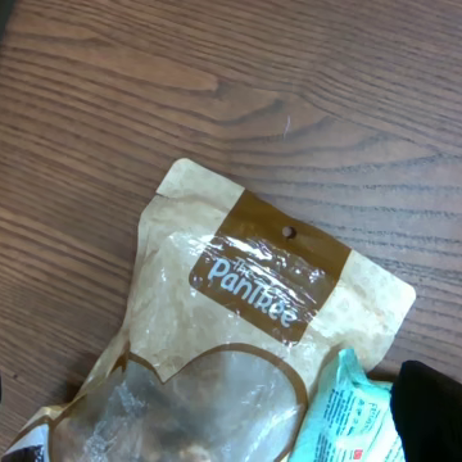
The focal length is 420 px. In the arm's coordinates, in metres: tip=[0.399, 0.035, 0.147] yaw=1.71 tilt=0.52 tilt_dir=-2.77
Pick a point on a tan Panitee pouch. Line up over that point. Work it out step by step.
Tan Panitee pouch: at (259, 297)
Going straight down, the gripper lands at: (221, 306)
Offset right in the picture ≈ 0.020 m
Offset up in the picture ≈ 0.005 m
Picture right, in the arm's axes = (cos(yaw), sin(yaw)) = (cos(1.71), sin(1.71)) = (-0.139, 0.990)
Picture up, in the arm's axes = (-sin(yaw), cos(yaw)) = (-0.990, -0.139)
Move = offset right × picture right + offset up × picture up = 0.020 × (-0.139, 0.990) + 0.005 × (-0.990, -0.139) = (-0.008, 0.019) m
Target = tip + move = (0.399, 0.035) + (-0.008, 0.019) = (0.391, 0.054) m
Distance to move = √((-0.008)² + 0.019²) = 0.021 m
Already lined up (within 0.02 m)? 0.021 ≥ 0.02, so no
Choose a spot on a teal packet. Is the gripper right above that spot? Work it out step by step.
Teal packet: at (348, 431)
Going straight down, the gripper lands at: (221, 306)
Offset right in the picture ≈ 0.063 m
Offset up in the picture ≈ -0.059 m
Picture right, in the arm's axes = (cos(yaw), sin(yaw)) = (cos(1.71), sin(1.71)) = (-0.139, 0.990)
Picture up, in the arm's axes = (-sin(yaw), cos(yaw)) = (-0.990, -0.139)
Move = offset right × picture right + offset up × picture up = 0.063 × (-0.139, 0.990) + (-0.059) × (-0.990, -0.139) = (0.050, 0.071) m
Target = tip + move = (0.399, 0.035) + (0.050, 0.071) = (0.449, 0.106) m
Distance to move = √(0.050² + 0.071²) = 0.087 m
Lined up (within 0.02 m)? 0.087 ≥ 0.02, so no
